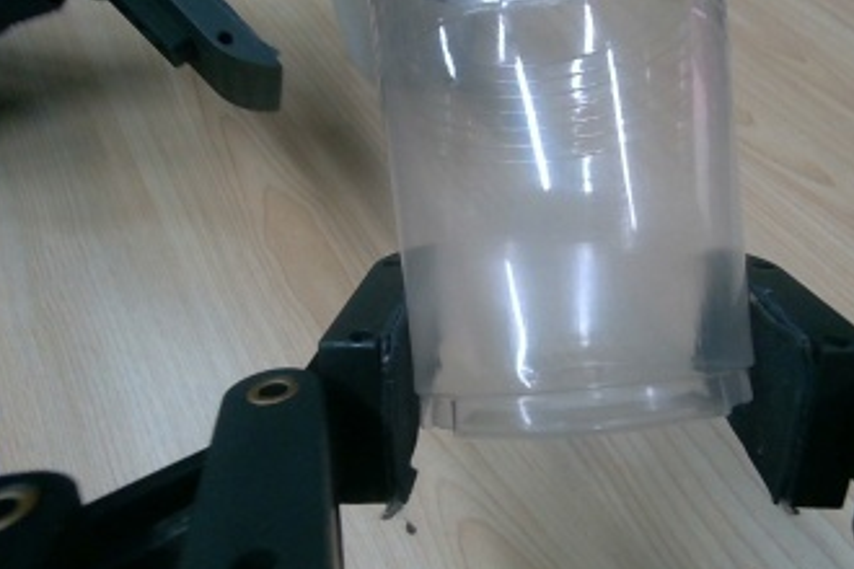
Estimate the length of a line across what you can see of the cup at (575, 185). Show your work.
True span ≈ 4.8 cm
Edges: (394, 199), (732, 173)
Apparent span = √((732 − 394)² + (199 − 173)²) = 339 px
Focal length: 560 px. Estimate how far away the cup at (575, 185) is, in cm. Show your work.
Depth = focal length × true span ÷ apparent span = 560 × 4.8 ÷ 339 = 7.9 cm
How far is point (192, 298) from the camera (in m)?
0.231
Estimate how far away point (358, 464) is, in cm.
7.5
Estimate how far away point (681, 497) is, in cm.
19.2
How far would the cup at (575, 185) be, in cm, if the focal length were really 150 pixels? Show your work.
Depth = focal length × true span ÷ apparent span = 150 × 4.8 ÷ 339 = 2.1 cm
